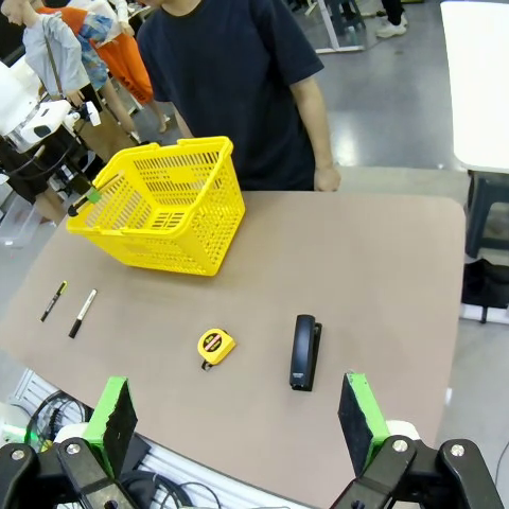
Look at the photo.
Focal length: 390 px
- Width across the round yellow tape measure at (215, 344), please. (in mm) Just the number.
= 59
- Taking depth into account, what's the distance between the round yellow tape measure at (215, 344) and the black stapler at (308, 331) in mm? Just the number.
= 178
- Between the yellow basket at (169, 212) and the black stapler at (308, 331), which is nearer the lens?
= black stapler
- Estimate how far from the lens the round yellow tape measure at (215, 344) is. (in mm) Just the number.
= 678
